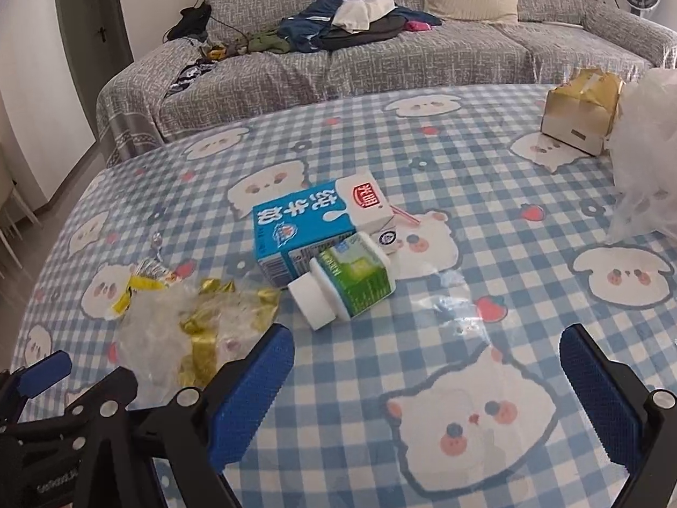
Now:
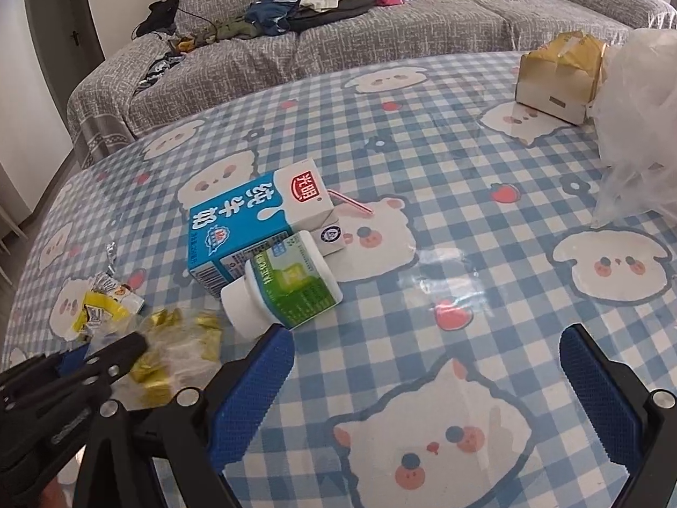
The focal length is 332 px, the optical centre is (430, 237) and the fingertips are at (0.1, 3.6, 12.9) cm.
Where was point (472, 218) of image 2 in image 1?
[505, 232]
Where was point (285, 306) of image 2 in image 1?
[353, 294]
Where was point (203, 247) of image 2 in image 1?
[271, 240]
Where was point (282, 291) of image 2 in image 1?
[352, 280]
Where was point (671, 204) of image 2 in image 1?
[674, 225]
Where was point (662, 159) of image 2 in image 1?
[667, 187]
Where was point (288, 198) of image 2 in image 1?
[350, 204]
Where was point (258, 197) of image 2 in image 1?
[322, 201]
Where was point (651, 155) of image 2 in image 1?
[658, 183]
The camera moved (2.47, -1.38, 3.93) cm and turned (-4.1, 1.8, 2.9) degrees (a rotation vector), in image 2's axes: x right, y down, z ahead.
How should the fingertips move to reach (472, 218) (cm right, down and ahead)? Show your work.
Match in image 1: (505, 232)
Lens distortion: too large to triangulate
Depth by eye ≈ 25.0 cm
Right of the camera = (x - centre x) · depth / focal length = (472 - 430) · 25.0 / 332 = 3.2 cm
Down from the camera = (y - centre y) · depth / focal length = (218 - 237) · 25.0 / 332 = -1.4 cm
From the fingertips = (right, down, depth) - fingertips = (3.2, -1.4, 25.0) - (0.1, 3.6, 12.9) = (3.1, -5.0, 12.1) cm
Would the fingertips close on that exact spot? no
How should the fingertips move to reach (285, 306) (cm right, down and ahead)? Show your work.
Match in image 1: (353, 294)
Lens distortion: too large to triangulate
Depth by eye ≈ 16.7 cm
Right of the camera ≈ -8.0 cm
Down from the camera ≈ 3.8 cm
From the fingertips = (right, down, depth) - fingertips = (-8.0, 3.8, 16.7) - (0.1, 3.6, 12.9) = (-8.1, 0.2, 3.8) cm
Would the fingertips close on that exact spot? no
